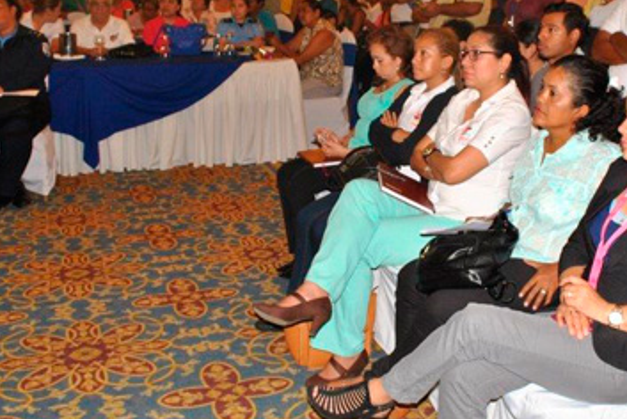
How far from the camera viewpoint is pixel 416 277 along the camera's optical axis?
2942 millimetres

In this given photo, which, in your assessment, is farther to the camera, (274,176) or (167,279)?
(274,176)

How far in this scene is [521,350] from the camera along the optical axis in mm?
2256

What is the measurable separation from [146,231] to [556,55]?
2.56 meters

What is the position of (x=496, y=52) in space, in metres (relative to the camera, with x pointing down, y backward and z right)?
(-0.59, -3.19, 0.69)

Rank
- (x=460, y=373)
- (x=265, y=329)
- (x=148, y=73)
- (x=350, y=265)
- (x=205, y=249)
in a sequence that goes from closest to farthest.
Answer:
(x=460, y=373) < (x=350, y=265) < (x=265, y=329) < (x=205, y=249) < (x=148, y=73)

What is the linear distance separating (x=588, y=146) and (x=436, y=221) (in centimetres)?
69

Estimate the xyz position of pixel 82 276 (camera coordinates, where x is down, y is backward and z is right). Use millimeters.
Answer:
(327, -4406, -1142)

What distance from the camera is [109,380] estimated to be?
11.0ft

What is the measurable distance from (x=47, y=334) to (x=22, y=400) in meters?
0.56

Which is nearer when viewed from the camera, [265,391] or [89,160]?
[265,391]

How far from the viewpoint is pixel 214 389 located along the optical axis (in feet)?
10.8

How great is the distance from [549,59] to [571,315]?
201 cm

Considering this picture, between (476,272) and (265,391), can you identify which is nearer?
(476,272)

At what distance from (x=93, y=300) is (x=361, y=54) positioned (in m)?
3.93

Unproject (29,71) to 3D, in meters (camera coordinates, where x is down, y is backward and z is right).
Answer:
(-0.88, -5.56, -1.79)

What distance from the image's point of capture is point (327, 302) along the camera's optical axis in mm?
3114

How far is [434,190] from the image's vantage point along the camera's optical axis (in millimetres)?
3371

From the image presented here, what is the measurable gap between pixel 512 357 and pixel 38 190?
4.25 meters

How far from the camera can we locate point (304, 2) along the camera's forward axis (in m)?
6.93

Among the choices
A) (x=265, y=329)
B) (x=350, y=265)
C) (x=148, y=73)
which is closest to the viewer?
(x=350, y=265)

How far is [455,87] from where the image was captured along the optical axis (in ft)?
12.2

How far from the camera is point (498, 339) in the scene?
2.29 metres
